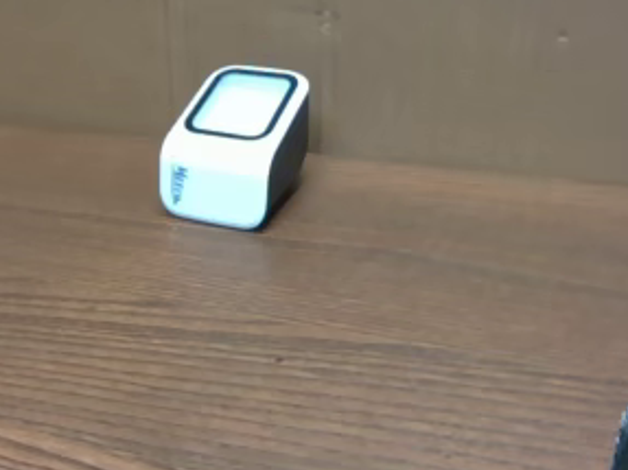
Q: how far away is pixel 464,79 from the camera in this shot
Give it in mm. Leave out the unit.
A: 600
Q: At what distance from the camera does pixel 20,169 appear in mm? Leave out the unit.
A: 627
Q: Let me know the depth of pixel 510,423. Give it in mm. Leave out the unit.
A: 364
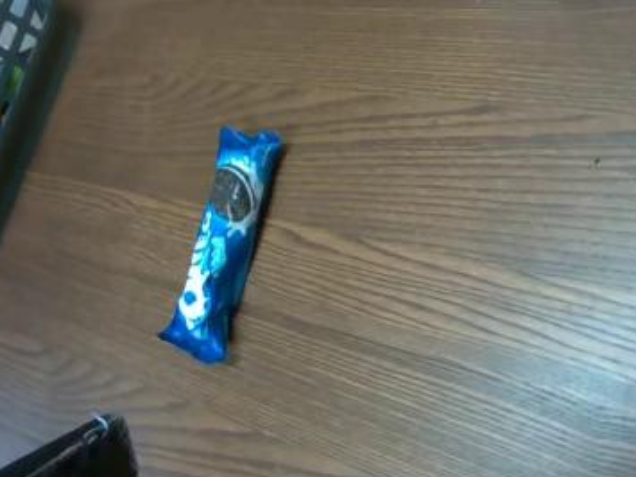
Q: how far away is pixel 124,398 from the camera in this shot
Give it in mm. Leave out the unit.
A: 540
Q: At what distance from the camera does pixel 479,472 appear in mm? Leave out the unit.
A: 369
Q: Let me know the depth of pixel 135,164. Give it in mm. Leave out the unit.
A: 609
